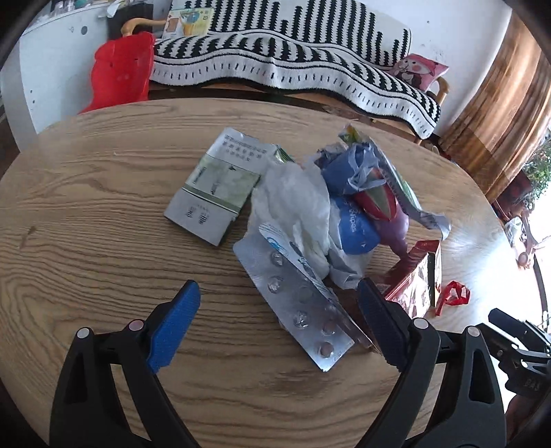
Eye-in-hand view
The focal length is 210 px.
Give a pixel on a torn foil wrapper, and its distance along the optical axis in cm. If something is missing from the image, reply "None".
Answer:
(396, 179), 12.6 cm
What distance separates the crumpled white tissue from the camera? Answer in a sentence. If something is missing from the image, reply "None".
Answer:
The crumpled white tissue is at a depth of 12.9 cm.
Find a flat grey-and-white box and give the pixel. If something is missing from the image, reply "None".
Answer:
(217, 186)
